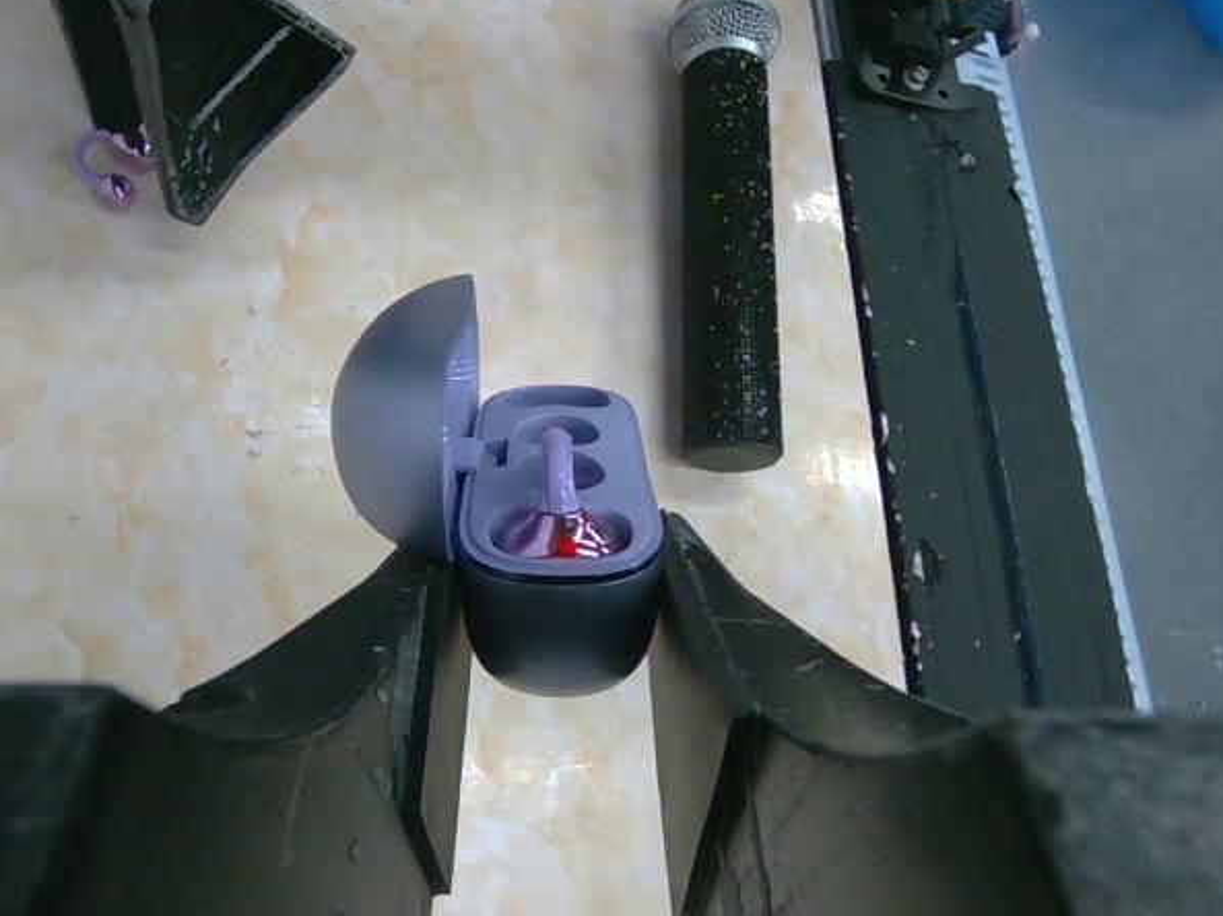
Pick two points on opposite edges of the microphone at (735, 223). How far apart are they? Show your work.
Real span ~ 3.6 cm
Opposite edges: (685, 224), (772, 223)
Span in the image = sqrt((772 - 685)**2 + (224 - 223)**2) = 87 px
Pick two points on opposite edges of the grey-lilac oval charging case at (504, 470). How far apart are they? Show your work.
Real span ~ 6.0 cm
Opposite edges: (380, 317), (646, 645)
Span in the image = sqrt((646 - 380)**2 + (645 - 317)**2) = 422 px
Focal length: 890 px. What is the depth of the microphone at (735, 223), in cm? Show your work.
Depth = focal length * real span / span in the image = 890 * 3.6 / 87 = 36.8 cm
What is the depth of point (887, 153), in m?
0.47
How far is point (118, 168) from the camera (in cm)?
32.2
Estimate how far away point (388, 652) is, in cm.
8.7
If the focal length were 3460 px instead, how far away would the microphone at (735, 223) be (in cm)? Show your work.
Depth = focal length * real span / span in the image = 3460 * 3.6 / 87 = 143.2 cm
